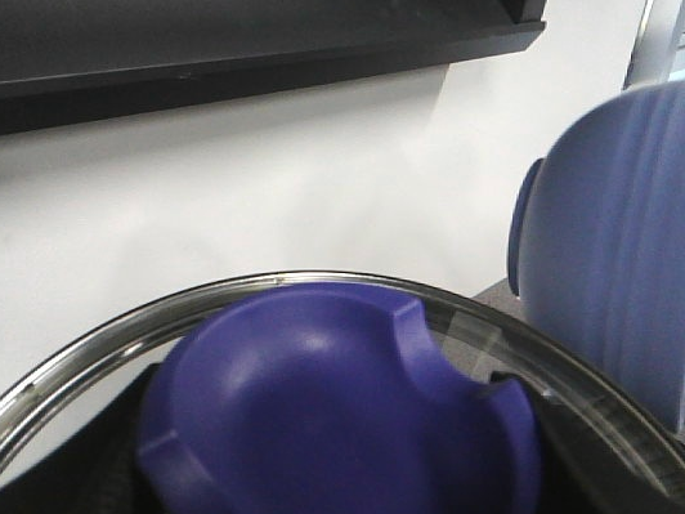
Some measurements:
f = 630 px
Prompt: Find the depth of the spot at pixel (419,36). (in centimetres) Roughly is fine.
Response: 40 centimetres.

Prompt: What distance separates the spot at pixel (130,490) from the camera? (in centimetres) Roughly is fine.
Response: 10 centimetres.

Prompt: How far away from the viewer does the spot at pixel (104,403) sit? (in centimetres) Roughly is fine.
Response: 9 centimetres.

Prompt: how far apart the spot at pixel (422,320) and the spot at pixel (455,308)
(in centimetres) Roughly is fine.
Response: 8 centimetres.

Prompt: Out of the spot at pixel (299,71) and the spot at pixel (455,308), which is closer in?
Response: The spot at pixel (455,308).

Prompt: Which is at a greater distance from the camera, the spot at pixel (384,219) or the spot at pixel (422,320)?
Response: The spot at pixel (384,219).

